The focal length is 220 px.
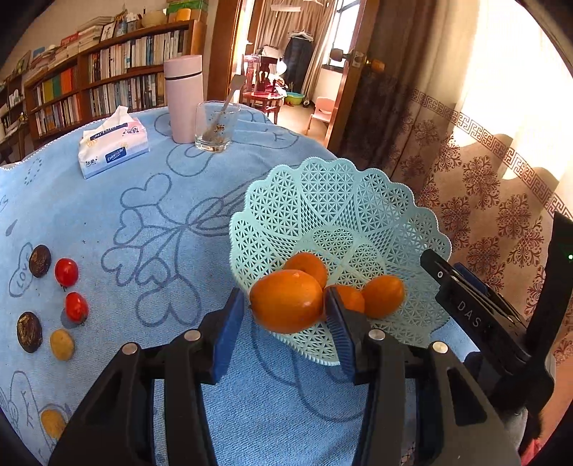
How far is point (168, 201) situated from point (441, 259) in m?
0.291

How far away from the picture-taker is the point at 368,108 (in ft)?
2.745

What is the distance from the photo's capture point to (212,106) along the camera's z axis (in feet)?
0.999

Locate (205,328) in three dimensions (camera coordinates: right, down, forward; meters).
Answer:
(-0.032, 0.037, 0.080)

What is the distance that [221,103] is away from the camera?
0.321 metres

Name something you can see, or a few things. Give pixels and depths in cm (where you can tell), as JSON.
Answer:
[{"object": "tissue pack", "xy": [113, 147], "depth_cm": 24.5}, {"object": "blue tablecloth", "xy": [143, 222], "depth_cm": 20.9}, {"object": "pale turquoise lattice basket", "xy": [344, 201], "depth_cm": 25.1}, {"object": "pink flask", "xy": [184, 99], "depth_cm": 27.6}, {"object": "glass", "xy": [215, 127]}]

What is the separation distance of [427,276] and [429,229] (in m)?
0.053

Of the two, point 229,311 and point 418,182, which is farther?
point 418,182

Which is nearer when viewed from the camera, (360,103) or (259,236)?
(259,236)

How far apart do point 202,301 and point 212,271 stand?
3.1 centimetres

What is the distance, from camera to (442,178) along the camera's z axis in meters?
0.526

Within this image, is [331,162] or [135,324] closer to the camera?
[135,324]

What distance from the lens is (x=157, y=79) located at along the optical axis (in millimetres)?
842

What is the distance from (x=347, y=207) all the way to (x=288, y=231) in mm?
79

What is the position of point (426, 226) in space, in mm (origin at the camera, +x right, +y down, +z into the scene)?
(157, -11, 207)

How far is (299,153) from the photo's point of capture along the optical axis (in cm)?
34.9

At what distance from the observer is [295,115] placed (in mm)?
3134

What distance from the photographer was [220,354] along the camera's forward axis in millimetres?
70
